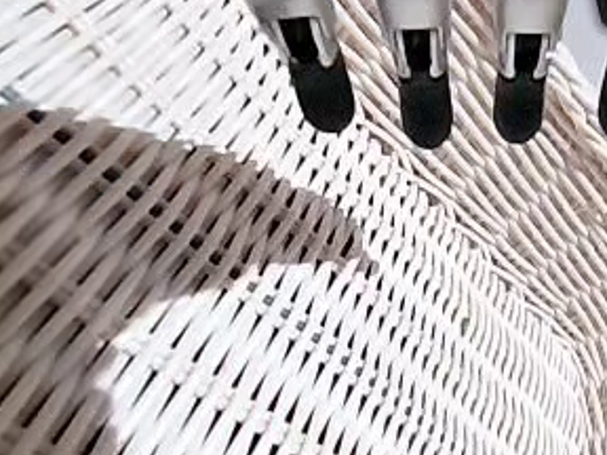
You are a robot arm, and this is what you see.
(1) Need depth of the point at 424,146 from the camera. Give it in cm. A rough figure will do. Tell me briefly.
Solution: Depth: 16 centimetres.
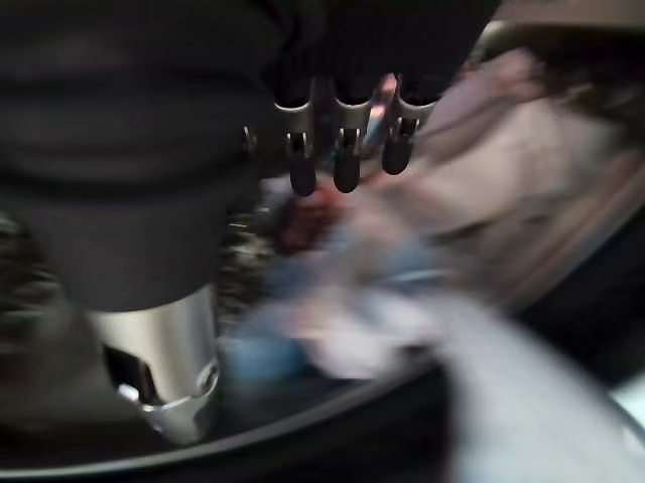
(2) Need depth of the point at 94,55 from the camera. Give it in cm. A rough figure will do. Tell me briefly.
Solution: Depth: 4 centimetres.
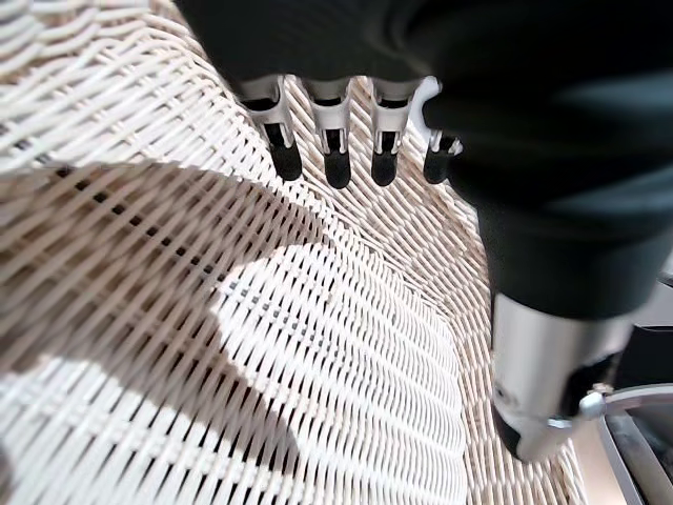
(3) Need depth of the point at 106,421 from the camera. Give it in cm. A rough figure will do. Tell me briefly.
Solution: Depth: 9 centimetres.
